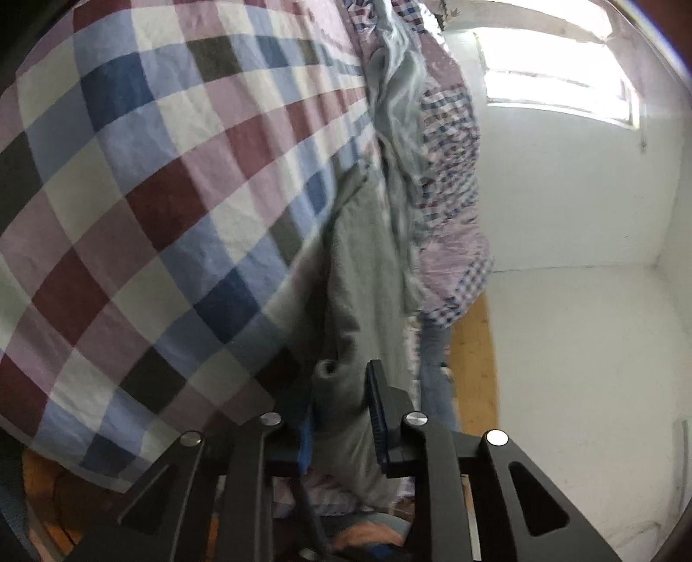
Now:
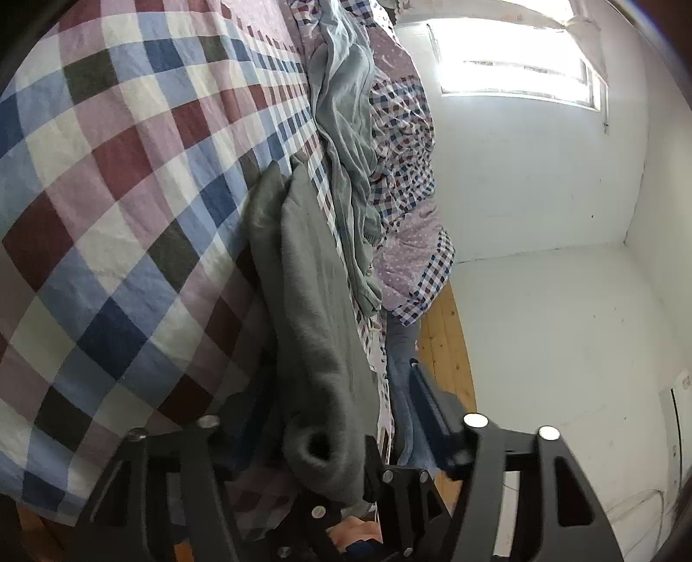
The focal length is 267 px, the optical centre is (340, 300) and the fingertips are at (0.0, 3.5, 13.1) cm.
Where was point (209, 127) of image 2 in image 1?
[312, 126]
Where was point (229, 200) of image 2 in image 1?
[324, 194]
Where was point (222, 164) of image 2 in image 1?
[320, 161]
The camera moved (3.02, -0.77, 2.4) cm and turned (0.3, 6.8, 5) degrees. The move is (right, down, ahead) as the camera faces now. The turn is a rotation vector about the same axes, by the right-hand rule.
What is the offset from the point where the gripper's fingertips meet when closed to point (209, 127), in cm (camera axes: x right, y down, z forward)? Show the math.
In image 1: (312, 126)
Lens distortion: too large to triangulate
Depth ≈ 11.2 cm
Right of the camera ≈ -7.3 cm
Down from the camera ≈ -9.6 cm
From the fingertips = (right, down, depth) - fingertips = (-7.3, -9.6, 11.2) - (0.0, 3.5, 13.1) = (-7.3, -13.1, -1.9) cm
Between the fingers? no
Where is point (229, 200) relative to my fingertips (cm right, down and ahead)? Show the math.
In image 1: (324, 194)
Lens distortion: too large to triangulate
Depth ≈ 14.2 cm
Right of the camera ≈ -6.6 cm
Down from the camera ≈ -6.0 cm
From the fingertips = (right, down, depth) - fingertips = (-6.6, -6.0, 14.2) - (0.0, 3.5, 13.1) = (-6.6, -9.5, 1.1) cm
Between the fingers? no
